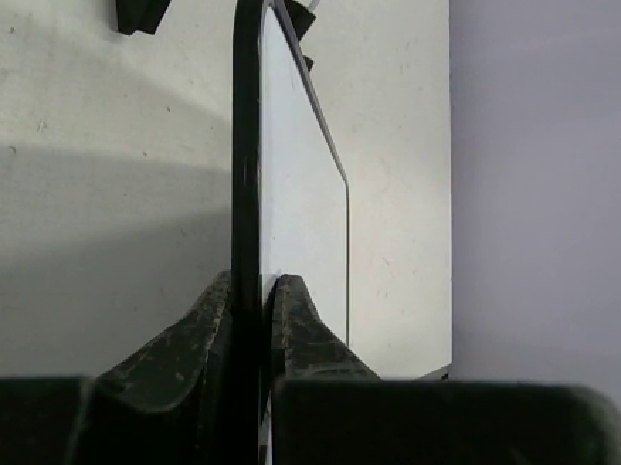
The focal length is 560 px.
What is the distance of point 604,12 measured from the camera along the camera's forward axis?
77.2cm

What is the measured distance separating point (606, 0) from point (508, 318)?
45.8 centimetres

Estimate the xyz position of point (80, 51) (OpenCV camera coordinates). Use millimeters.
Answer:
(-120, -94, 281)

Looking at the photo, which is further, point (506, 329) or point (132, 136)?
point (506, 329)

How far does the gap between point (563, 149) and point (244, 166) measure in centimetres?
77.4

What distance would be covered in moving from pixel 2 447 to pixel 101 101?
0.955ft

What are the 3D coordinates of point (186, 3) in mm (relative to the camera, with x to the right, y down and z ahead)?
(-79, -146, 348)

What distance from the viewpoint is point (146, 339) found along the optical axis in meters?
0.319

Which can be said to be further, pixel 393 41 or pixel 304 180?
pixel 393 41

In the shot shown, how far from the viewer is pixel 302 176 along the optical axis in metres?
0.182

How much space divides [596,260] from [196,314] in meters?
0.768

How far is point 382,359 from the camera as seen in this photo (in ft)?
1.966

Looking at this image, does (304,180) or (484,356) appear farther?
(484,356)

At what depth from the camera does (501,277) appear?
82.1 centimetres

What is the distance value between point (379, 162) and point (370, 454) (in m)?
0.583

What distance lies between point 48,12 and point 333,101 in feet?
0.966

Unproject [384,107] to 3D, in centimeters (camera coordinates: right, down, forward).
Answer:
(8.2, -13.9, 61.8)

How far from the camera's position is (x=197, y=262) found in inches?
14.02

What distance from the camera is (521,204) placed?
31.98 inches

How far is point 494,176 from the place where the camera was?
0.832 meters

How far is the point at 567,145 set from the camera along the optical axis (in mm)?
787

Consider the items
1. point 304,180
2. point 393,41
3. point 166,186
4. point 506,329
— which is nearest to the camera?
point 304,180

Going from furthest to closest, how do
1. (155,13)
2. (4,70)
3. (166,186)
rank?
1. (166,186)
2. (155,13)
3. (4,70)
